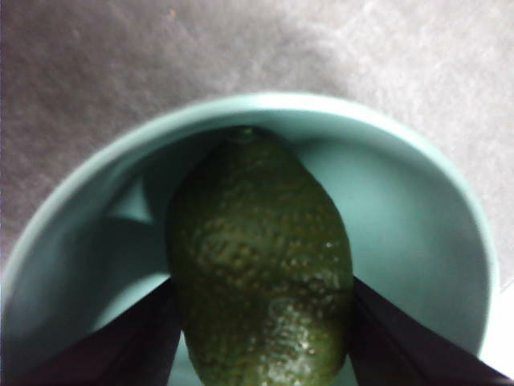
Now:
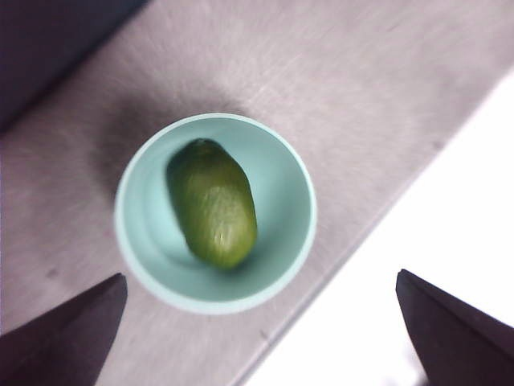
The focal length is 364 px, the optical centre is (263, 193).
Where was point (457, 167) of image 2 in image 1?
out of view
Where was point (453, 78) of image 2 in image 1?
out of view
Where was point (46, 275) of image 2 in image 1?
out of view
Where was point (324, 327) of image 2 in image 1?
out of view
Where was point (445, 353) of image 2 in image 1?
on the gripper
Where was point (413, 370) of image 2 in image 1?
out of view
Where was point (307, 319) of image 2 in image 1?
out of view
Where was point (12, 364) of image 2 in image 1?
on the gripper
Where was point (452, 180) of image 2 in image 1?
out of view
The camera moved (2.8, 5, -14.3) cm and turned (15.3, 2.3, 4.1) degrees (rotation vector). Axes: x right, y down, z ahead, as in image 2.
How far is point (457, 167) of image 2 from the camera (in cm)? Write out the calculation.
Same point in image 1: out of view, so can't triangulate
Depth ≈ 32.8 cm
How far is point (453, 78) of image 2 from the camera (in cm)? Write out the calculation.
Same point in image 1: out of view, so can't triangulate
Depth ≈ 32.6 cm
